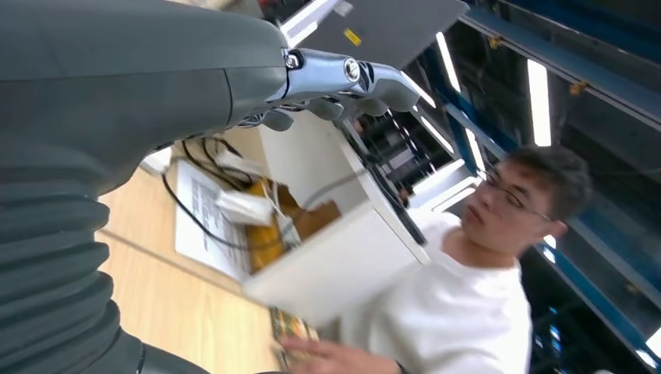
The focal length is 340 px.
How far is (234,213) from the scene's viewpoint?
565 mm
